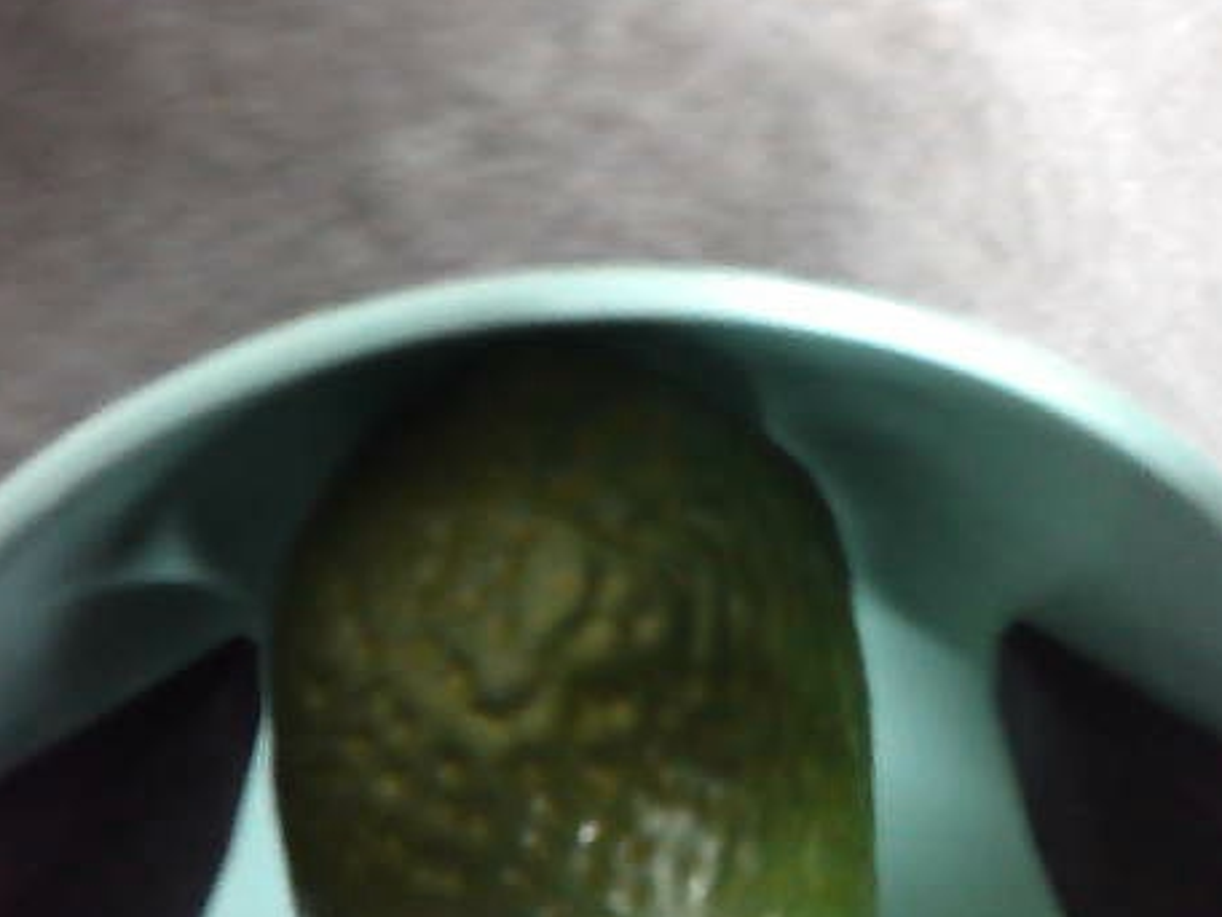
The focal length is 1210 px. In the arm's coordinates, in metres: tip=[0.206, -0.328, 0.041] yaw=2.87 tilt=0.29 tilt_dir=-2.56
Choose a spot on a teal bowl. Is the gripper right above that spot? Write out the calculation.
Teal bowl: pixel (1000, 489)
Where the gripper would land: (646, 663)
Gap right in the picture ≈ 0.033 m
Gap up in the picture ≈ 0.018 m
Picture right, in the arm's axes = (cos(yaw), sin(yaw)) = (cos(2.87), sin(2.87)) = (-0.963, 0.268)
Picture up, in the arm's axes = (-sin(yaw), cos(yaw)) = (-0.268, -0.963)
Move = gap right * picture right + gap up * picture up = 0.033 * (-0.963, 0.268) + 0.018 * (-0.268, -0.963) = (-0.037, -0.008) m
New position = tip + move = (0.206, -0.328) + (-0.037, -0.008) = (0.169, -0.336) m
Length of the move = sqrt((-0.037)^2 + (-0.008)^2) = 0.038 m
Lined up (within 0.02 m)? 0.038 >= 0.02, so no
